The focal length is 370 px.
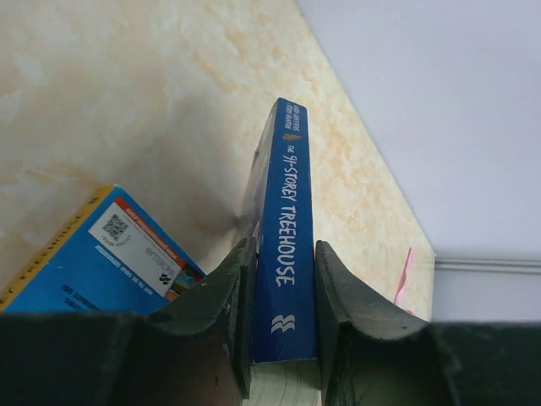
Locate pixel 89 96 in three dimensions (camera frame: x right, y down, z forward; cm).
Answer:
(-11.3, -6.6, 23.1)

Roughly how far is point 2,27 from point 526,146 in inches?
26.27

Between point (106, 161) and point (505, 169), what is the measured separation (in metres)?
0.657

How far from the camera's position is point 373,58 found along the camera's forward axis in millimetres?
493

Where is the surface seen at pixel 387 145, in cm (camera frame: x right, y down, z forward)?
(21.2, -10.4, 65.1)

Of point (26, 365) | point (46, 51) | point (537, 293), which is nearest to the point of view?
point (26, 365)

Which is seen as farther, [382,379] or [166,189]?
[166,189]

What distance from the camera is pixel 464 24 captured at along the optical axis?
0.417 metres

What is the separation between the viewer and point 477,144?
1.948 ft

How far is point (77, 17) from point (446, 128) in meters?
0.533

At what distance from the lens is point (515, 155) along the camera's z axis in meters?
0.593

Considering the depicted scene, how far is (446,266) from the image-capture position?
1049 millimetres

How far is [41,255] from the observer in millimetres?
199

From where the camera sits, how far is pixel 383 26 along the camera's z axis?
1.467ft

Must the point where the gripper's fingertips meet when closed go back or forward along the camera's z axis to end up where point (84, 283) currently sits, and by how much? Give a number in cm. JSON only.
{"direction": "forward", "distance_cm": 5.2}

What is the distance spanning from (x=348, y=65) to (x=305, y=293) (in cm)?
46.1

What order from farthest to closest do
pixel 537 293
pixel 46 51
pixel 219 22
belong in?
pixel 537 293
pixel 219 22
pixel 46 51

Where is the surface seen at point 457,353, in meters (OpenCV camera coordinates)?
(0.016, 0.013, 0.031)

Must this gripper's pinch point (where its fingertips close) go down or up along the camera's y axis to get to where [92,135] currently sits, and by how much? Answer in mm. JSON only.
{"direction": "up", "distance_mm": 61}

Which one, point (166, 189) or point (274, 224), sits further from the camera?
point (166, 189)

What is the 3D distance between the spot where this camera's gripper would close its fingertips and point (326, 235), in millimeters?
344

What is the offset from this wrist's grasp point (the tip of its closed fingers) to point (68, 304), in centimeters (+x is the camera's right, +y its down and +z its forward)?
(-11.1, 3.4, 4.5)

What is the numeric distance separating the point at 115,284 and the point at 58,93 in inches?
4.58

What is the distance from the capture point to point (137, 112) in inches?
10.18

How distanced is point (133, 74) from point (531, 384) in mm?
277

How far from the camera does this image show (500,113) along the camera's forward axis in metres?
0.522

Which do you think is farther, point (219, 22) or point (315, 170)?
point (315, 170)
